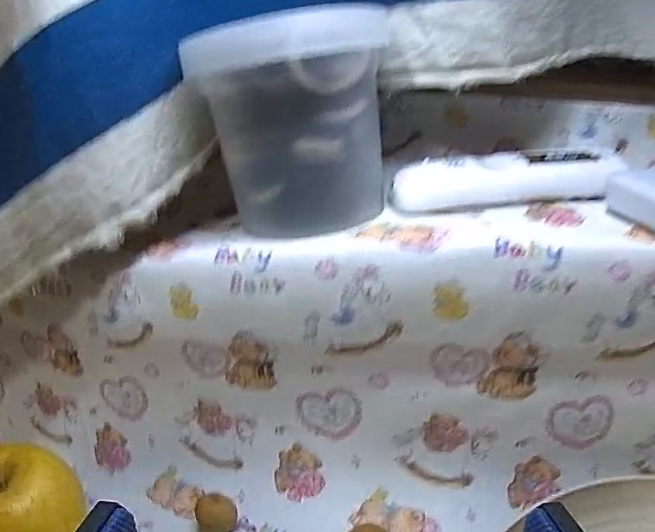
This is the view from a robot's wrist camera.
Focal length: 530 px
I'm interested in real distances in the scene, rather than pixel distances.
Going straight from the point at (617, 376) to the point at (585, 453) covers 0.049 m.
The range from the camera to the point at (134, 372) is 0.299 m.
The depth at the point at (300, 457) is 0.286 m.
Looking through the camera, the point at (311, 171) is about 0.248 m away.
From the lens, the point at (585, 453) is about 0.243 m away.
The photo places the point at (617, 376) at a depth of 0.226 m.
The distance from the point at (586, 466) to the point at (415, 50) is 0.240 m.
